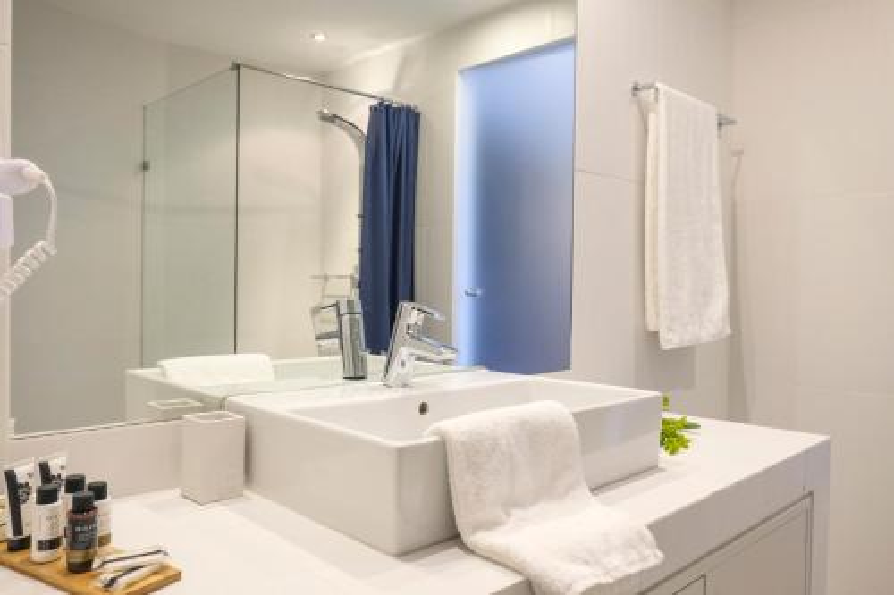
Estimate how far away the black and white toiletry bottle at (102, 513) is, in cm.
84.5
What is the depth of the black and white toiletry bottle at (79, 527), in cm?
78.2
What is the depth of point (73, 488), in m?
0.840
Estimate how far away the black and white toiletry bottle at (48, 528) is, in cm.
80.7
